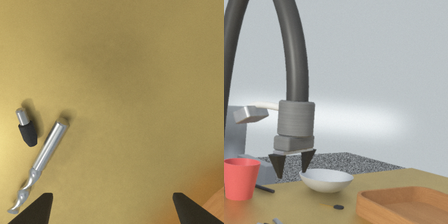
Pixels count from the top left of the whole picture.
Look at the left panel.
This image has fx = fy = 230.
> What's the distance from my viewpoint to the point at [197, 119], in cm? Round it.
20
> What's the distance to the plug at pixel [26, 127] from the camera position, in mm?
184
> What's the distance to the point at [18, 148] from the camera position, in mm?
206
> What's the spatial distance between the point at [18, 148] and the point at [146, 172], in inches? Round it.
5
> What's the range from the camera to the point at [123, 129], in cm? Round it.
20
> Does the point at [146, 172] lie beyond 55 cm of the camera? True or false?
False.
